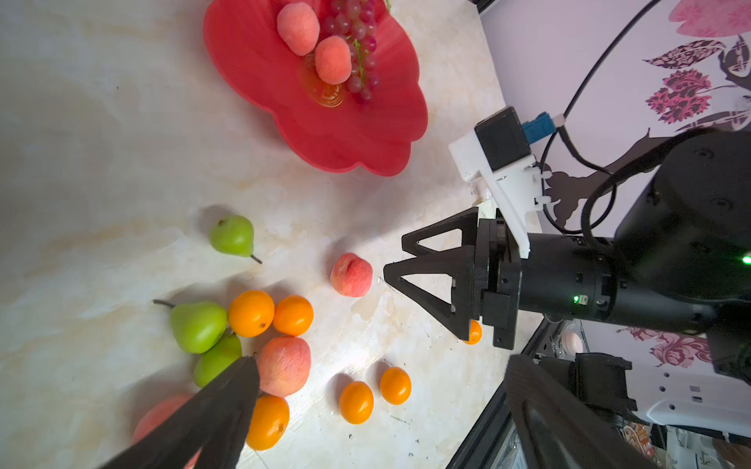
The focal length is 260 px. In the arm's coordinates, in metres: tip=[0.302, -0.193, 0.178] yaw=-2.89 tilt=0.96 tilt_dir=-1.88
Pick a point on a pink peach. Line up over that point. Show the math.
Pink peach: at (350, 277)
Where the gripper would land: (257, 338)
Error right in the picture ≈ 0.067 m
Error up in the picture ≈ 0.048 m
Picture right, in the arm's axes = (cos(yaw), sin(yaw)) = (cos(-2.89), sin(-2.89)) = (-0.969, -0.249)
Picture up, in the arm's axes = (-sin(yaw), cos(yaw)) = (0.249, -0.969)
Move = error right * picture right + error up * picture up = 0.067 * (-0.969, -0.249) + 0.048 * (0.249, -0.969) = (-0.053, -0.063) m
Target = tip + move = (0.302, -0.193) + (-0.053, -0.063) = (0.249, -0.256) m
Distance to move = sqrt((-0.053)^2 + (-0.063)^2) = 0.082 m
Lined up before moving (within 0.02 m)? 0.082 >= 0.02, so no
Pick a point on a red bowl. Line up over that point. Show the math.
Red bowl: at (342, 134)
Where the gripper would land: (257, 338)
Error right in the picture ≈ 0.067 m
Error up in the picture ≈ 0.209 m
Picture right, in the arm's axes = (cos(yaw), sin(yaw)) = (cos(-2.89), sin(-2.89)) = (-0.969, -0.249)
Picture up, in the arm's axes = (-sin(yaw), cos(yaw)) = (0.249, -0.969)
Move = error right * picture right + error up * picture up = 0.067 * (-0.969, -0.249) + 0.209 * (0.249, -0.969) = (-0.013, -0.219) m
Target = tip + move = (0.302, -0.193) + (-0.013, -0.219) = (0.289, -0.412) m
Distance to move = sqrt((-0.013)^2 + (-0.219)^2) = 0.219 m
Lined up before moving (within 0.02 m)? 0.219 >= 0.02, so no
